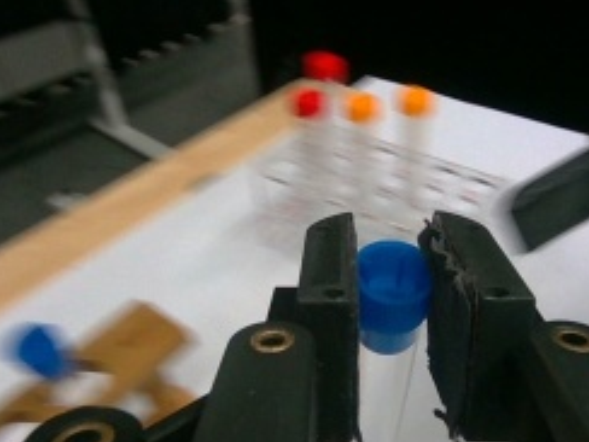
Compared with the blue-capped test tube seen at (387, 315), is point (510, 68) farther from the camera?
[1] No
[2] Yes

[2] Yes

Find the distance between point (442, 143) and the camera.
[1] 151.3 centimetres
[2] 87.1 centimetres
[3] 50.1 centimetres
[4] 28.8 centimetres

[3] 50.1 centimetres

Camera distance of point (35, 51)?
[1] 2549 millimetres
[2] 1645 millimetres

[2] 1645 millimetres

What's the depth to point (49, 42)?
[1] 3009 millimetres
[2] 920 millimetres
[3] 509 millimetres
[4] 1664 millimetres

[4] 1664 millimetres

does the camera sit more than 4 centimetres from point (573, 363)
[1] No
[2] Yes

[2] Yes

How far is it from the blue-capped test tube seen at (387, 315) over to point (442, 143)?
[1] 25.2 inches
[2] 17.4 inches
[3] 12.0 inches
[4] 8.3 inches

[2] 17.4 inches

